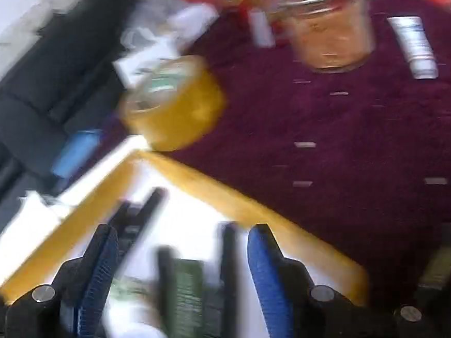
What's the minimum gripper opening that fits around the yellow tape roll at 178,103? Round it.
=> around 11 cm
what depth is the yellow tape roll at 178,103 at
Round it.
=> around 31 cm
